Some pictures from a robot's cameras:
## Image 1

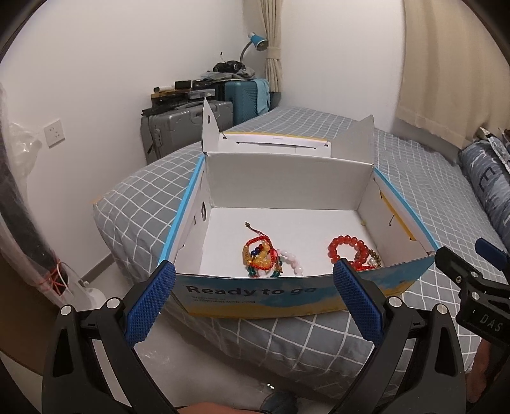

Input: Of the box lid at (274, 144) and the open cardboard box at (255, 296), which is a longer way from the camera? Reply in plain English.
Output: The farther one is the box lid.
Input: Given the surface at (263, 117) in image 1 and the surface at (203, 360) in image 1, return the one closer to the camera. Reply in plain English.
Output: Looks like the surface at (203, 360) in image 1.
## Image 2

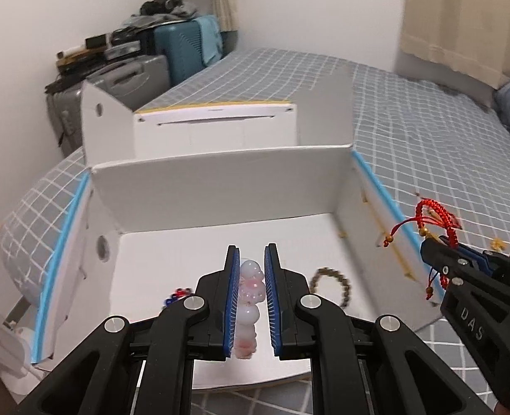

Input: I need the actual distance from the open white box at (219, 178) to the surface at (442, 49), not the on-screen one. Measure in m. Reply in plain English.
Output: About 1.148 metres apart.
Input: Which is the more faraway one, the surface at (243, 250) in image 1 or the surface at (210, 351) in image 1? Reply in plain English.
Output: I'd go with the surface at (210, 351) in image 1.
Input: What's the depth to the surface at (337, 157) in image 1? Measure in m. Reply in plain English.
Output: Close to 0.503 metres.
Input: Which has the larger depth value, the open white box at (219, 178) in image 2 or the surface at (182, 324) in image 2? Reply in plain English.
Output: The open white box at (219, 178) in image 2 lies farther out.
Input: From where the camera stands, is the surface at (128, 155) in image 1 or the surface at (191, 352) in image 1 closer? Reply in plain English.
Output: The surface at (191, 352) in image 1 is in front.
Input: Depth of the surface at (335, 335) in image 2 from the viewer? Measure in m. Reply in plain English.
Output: Looks like 0.063 metres.
